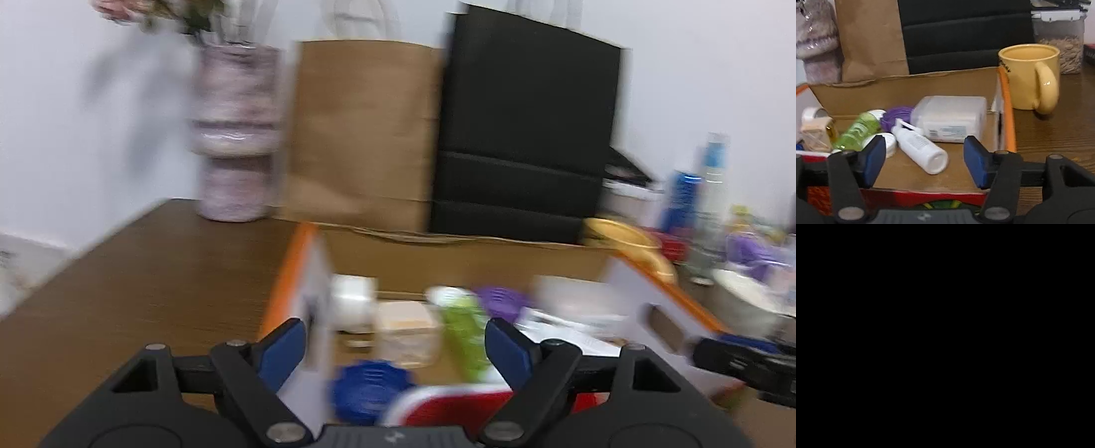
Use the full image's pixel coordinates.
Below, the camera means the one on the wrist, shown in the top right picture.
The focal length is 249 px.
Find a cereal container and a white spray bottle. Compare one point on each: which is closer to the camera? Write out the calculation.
Cereal container: at (1060, 35), depth ≈ 40.5 cm
White spray bottle: at (921, 148), depth ≈ 24.5 cm
Depths: 24.5 < 40.5
Answer: white spray bottle
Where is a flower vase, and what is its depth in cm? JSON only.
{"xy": [813, 39], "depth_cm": 57.0}
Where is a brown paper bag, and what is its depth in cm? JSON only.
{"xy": [868, 29], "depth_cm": 55.7}
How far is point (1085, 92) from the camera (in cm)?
34.3
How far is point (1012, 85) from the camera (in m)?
0.336
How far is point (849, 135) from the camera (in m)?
0.304
